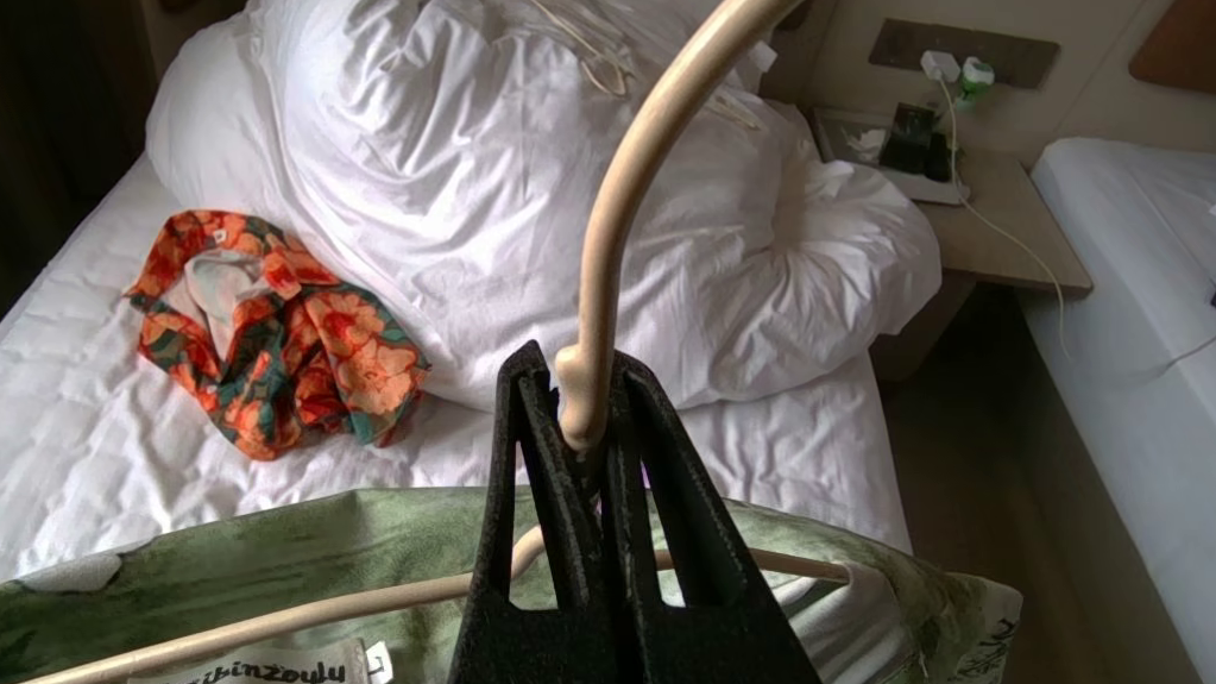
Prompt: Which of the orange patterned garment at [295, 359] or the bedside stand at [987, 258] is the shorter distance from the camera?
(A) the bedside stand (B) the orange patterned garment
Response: B

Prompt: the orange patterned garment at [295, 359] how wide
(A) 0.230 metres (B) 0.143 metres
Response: A

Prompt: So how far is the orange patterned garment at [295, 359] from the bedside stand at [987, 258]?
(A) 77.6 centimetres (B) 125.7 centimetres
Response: B

